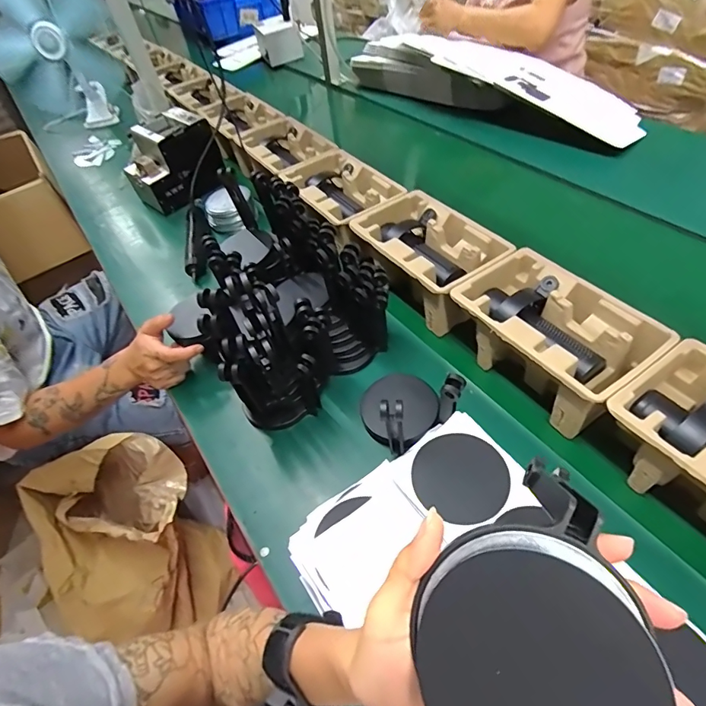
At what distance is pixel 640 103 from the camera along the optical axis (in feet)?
4.978

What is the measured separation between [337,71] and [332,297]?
106.7cm

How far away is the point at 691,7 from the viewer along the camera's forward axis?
52.66 inches

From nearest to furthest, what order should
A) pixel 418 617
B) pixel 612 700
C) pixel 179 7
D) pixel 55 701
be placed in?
pixel 612 700 < pixel 418 617 < pixel 55 701 < pixel 179 7

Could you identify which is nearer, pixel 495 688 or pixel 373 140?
pixel 495 688

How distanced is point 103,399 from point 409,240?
0.539m

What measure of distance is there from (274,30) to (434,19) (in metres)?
0.571

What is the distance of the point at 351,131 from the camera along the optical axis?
1.529 metres

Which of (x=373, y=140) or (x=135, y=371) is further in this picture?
(x=373, y=140)

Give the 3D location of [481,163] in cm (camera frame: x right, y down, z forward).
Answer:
(47.7, -70.6, 162.6)

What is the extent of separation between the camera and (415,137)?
1494 millimetres

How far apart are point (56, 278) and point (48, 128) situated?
27.02 inches

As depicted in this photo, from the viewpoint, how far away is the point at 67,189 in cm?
112.1

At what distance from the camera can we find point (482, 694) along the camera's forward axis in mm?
182

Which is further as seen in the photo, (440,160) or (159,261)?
(440,160)

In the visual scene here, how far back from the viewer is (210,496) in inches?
52.34

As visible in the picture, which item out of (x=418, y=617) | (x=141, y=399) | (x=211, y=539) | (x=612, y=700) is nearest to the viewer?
(x=612, y=700)

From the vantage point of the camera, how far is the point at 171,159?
93.0cm

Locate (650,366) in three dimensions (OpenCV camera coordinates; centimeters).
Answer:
(31.5, 1.4, 46.2)

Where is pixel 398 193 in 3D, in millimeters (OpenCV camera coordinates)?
(78, -276, 757)

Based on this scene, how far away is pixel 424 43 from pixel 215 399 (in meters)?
1.149

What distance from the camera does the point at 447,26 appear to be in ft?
3.981

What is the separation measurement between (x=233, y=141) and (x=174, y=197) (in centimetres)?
18.8
